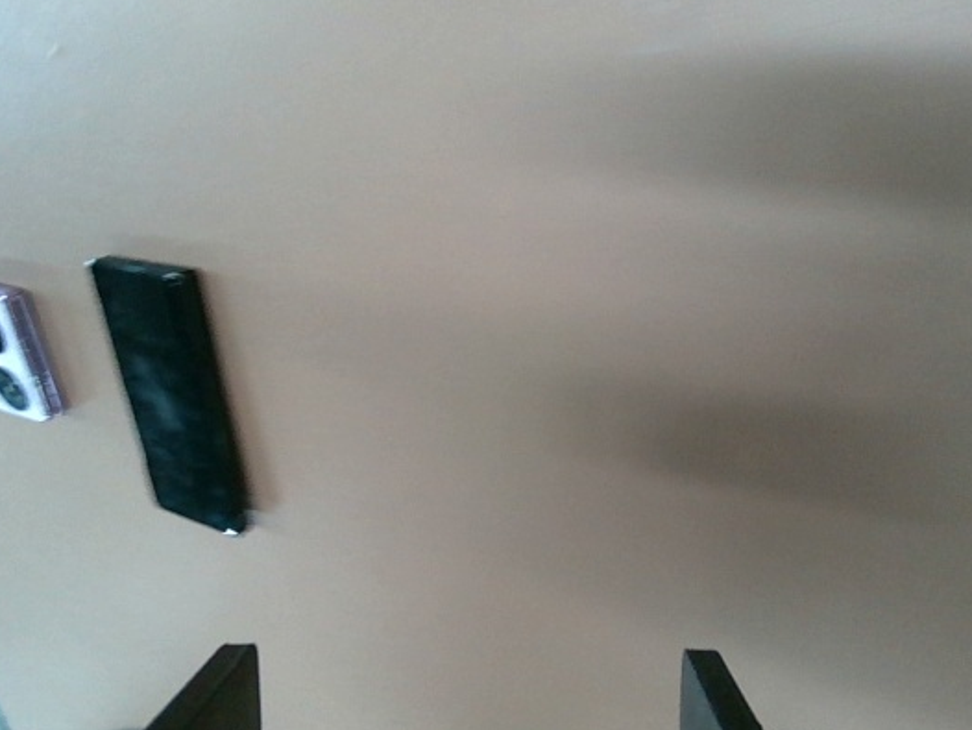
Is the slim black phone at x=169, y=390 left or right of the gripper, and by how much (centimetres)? left 18.0cm
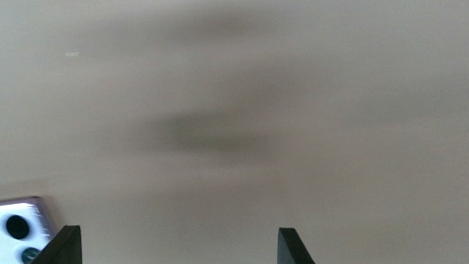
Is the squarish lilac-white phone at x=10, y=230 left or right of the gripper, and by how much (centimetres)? left 18.1cm
